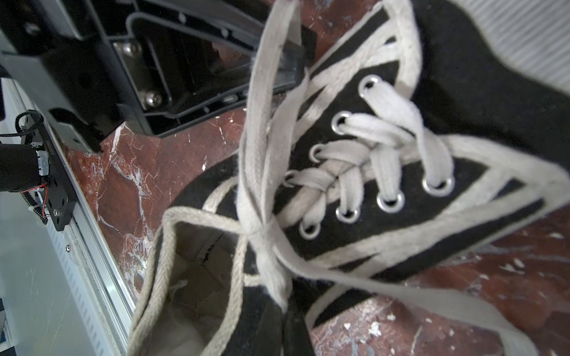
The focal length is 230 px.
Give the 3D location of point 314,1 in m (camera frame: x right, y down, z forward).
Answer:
(0.018, -0.098, 0.136)

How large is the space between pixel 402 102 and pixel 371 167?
0.023 metres

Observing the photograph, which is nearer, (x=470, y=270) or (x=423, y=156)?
(x=423, y=156)

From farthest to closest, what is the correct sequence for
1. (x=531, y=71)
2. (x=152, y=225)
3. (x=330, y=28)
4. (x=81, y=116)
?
(x=152, y=225)
(x=330, y=28)
(x=81, y=116)
(x=531, y=71)

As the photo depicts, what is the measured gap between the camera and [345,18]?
0.421 feet

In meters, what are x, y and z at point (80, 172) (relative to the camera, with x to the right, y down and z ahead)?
(-0.277, -0.008, 0.311)

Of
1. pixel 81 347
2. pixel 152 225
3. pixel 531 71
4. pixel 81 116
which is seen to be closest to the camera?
pixel 531 71

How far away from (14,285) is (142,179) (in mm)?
559

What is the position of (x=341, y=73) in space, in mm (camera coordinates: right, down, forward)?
(22, -38, 91)

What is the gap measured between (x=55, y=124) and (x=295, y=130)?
10.4 cm

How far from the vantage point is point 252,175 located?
0.252 feet

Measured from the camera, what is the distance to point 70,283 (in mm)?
340

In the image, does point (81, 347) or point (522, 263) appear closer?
point (522, 263)

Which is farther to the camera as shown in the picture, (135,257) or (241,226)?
(135,257)

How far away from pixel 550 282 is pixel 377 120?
0.095m

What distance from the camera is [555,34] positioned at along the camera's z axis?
6.5 cm

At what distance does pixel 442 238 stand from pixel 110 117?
144 mm

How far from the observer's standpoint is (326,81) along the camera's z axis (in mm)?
93

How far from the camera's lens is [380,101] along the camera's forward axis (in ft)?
0.277

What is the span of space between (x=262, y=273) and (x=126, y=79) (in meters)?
0.092

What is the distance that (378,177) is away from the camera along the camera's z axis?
81 millimetres

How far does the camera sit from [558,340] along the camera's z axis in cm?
9.9

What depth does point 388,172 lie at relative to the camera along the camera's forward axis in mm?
79
